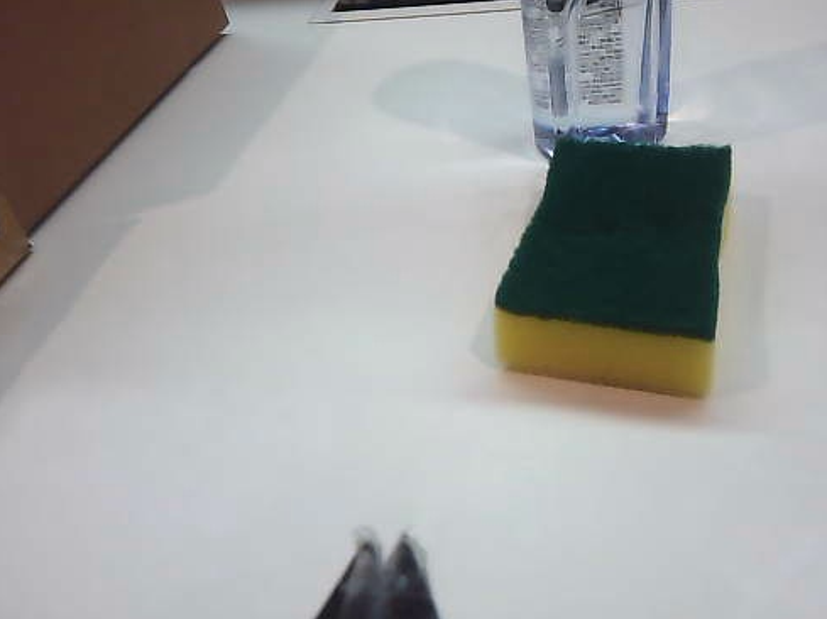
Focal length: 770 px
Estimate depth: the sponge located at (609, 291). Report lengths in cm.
24.7
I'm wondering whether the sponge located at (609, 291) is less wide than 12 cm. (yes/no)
yes
